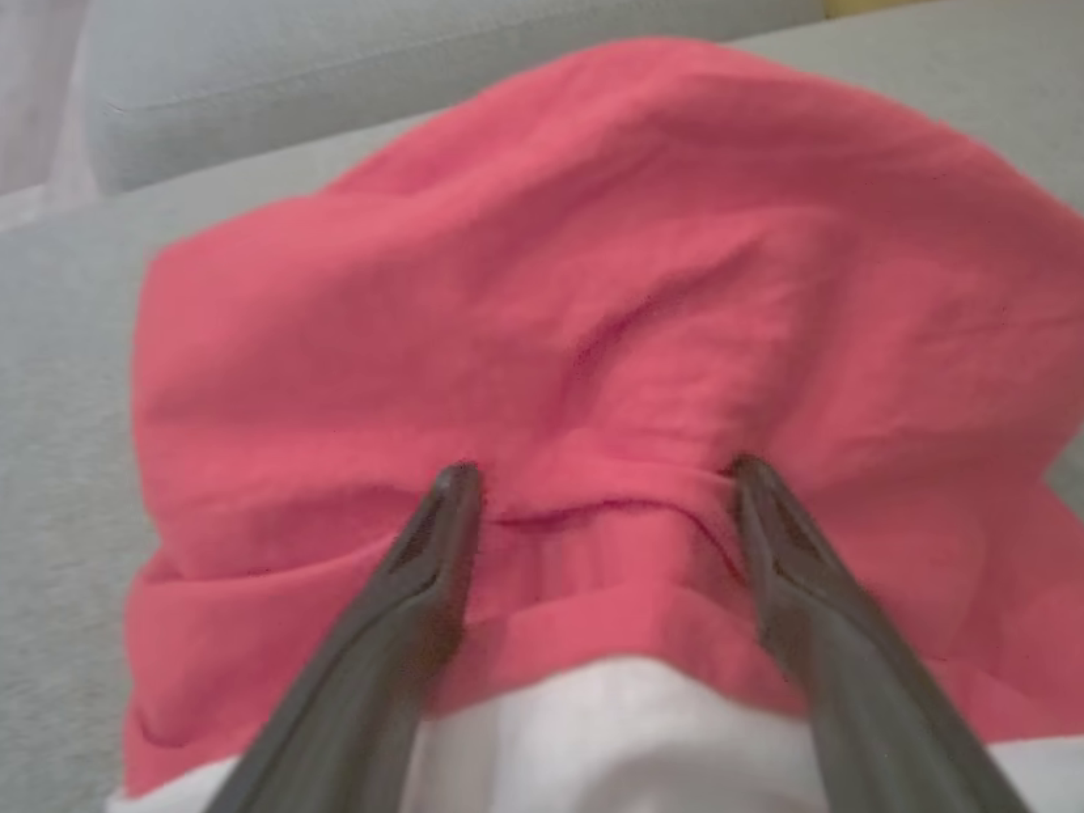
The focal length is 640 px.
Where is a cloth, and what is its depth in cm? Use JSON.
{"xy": [682, 263], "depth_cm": 9.5}
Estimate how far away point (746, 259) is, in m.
0.096
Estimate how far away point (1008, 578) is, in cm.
13.1
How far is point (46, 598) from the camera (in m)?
0.151
